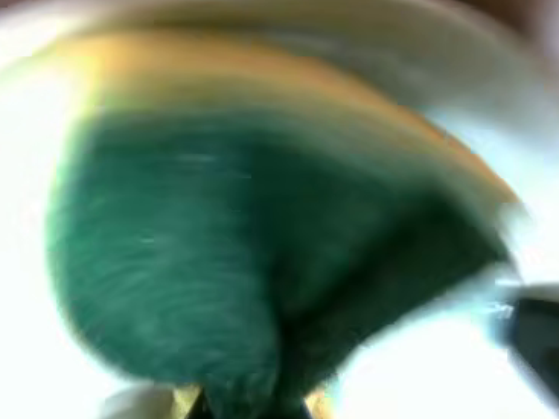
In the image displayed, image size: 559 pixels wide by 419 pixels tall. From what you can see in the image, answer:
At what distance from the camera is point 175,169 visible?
8.3 centimetres

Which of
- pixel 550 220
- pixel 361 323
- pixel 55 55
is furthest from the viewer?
pixel 550 220

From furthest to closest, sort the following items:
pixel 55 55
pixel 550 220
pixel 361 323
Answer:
pixel 550 220, pixel 361 323, pixel 55 55

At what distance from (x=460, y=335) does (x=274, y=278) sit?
0.072 m

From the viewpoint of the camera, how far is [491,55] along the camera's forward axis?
0.108m

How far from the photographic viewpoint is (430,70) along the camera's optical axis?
10.3cm

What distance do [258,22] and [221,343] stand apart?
5.6 cm

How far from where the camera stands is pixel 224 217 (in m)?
0.088

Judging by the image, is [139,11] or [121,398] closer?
[139,11]

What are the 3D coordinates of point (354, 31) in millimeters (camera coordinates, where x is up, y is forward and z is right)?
(32, 93, 13)

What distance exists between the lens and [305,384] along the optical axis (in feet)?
0.280

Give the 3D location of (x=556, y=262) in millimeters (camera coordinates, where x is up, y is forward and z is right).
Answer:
(-16, 154, 84)

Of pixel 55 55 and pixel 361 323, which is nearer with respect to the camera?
pixel 55 55

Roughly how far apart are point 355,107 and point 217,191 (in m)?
0.029

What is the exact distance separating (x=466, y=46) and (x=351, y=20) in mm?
28

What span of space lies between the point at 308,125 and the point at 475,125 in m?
0.049

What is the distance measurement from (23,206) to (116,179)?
0.059ft

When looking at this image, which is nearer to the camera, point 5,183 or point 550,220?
point 5,183

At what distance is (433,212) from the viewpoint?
11.0 centimetres

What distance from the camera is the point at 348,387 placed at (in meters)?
0.128

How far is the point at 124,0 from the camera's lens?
7.8 centimetres

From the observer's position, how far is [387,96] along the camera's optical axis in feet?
0.332

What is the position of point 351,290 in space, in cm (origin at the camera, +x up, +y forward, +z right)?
(-1.6, 10.0, 1.4)
